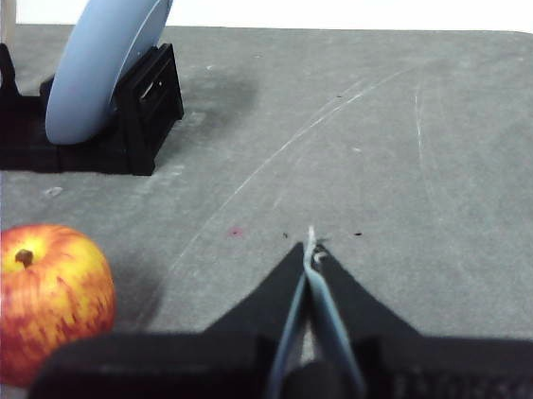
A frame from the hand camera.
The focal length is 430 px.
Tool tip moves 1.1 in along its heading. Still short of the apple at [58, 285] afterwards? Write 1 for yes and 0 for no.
1

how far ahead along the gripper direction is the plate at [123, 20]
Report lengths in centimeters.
19.1 cm

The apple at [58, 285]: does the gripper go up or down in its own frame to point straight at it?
down

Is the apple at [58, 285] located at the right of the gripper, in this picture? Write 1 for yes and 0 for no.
0

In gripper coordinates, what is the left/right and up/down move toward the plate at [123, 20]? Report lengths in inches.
left: 4.9 in, up: 2.5 in

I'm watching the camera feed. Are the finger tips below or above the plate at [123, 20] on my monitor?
below

